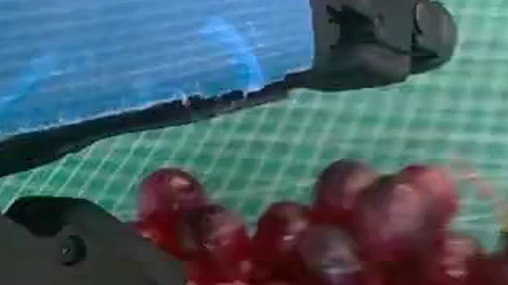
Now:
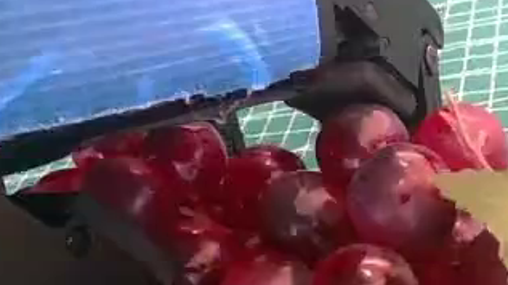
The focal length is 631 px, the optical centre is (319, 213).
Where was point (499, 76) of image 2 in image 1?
out of view
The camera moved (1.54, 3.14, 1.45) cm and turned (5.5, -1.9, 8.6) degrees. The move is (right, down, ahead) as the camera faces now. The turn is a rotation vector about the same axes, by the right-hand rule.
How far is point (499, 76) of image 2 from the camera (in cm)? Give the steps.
In image 1: out of view, so can't triangulate
Estimated depth ≈ 20.4 cm
